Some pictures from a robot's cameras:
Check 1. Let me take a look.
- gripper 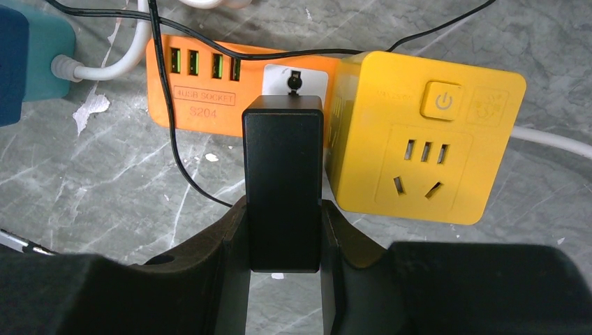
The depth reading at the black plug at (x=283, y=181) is 0.118 m.
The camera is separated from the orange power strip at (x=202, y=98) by 0.162 m.
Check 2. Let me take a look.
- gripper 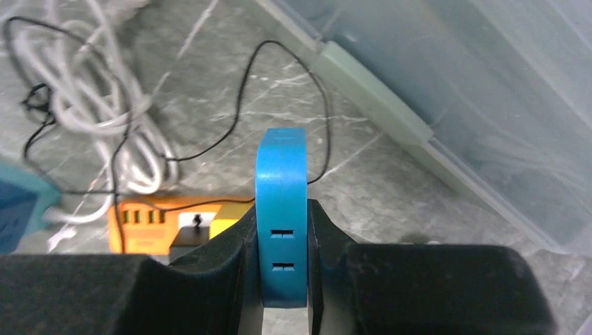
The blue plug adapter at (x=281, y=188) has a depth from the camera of 0.097 m.
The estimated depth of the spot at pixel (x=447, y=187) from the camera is 0.348 m.
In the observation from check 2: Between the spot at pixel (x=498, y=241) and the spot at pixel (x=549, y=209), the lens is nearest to the spot at pixel (x=549, y=209).
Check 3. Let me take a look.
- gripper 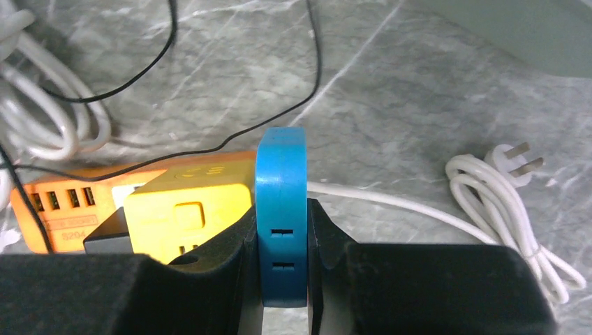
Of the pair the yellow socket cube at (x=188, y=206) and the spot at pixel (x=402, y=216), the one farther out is the spot at pixel (x=402, y=216).
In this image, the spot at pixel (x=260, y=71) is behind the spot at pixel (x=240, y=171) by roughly 0.056 m.
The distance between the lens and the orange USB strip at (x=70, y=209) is 0.190 m.
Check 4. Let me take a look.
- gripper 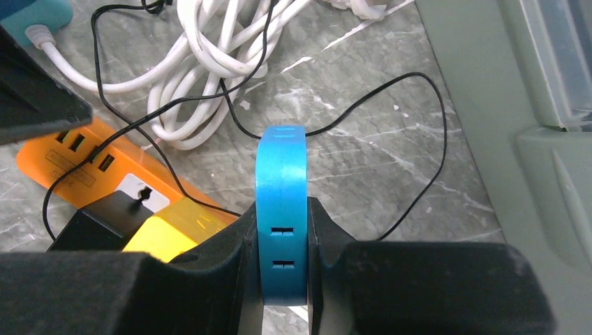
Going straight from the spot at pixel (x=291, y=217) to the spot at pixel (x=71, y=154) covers 0.178 m.
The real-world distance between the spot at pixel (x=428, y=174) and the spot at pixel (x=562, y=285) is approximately 0.116 m.
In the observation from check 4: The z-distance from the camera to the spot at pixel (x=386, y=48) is 0.244 m.
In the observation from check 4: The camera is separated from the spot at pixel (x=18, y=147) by 0.221 m.
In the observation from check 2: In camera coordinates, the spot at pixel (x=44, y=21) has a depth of 0.270 m.
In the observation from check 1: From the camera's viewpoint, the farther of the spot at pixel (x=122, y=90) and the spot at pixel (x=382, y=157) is the spot at pixel (x=122, y=90).
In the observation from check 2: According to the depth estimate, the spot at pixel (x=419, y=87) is 0.180 m from the camera.
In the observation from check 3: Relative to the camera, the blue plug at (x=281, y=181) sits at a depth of 0.099 m.
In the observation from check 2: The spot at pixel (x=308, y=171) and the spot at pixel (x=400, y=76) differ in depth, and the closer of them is the spot at pixel (x=400, y=76).
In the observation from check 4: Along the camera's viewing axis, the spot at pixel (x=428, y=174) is 0.259 m out.
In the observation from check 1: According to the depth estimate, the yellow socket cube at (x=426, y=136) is 0.108 m from the camera.
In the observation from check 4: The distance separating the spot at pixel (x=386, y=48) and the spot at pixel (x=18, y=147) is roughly 0.290 m.
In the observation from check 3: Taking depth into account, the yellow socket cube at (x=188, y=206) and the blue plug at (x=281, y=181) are 0.052 m apart.
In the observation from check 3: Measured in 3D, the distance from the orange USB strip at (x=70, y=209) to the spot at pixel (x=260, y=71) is 0.153 m.
